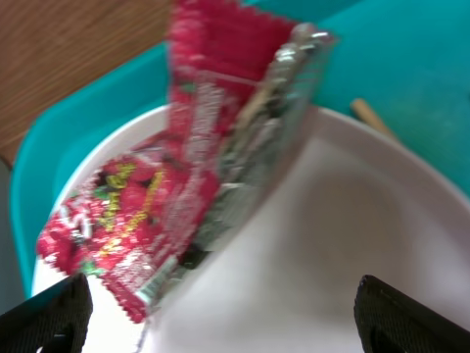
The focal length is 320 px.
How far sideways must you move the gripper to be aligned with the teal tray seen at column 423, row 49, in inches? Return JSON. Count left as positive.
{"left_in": -2.6}
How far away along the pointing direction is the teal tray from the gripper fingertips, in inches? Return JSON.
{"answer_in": 1.5}
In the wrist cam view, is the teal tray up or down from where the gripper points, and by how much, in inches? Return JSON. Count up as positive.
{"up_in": 2.6}
